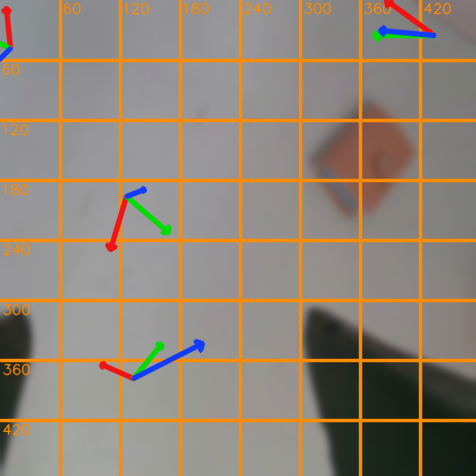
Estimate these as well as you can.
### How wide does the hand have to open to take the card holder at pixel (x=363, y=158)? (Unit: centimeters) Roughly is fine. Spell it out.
Eight centimetres.

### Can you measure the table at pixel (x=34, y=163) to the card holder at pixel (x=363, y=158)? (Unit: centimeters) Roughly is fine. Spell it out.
Thirty-three centimetres.

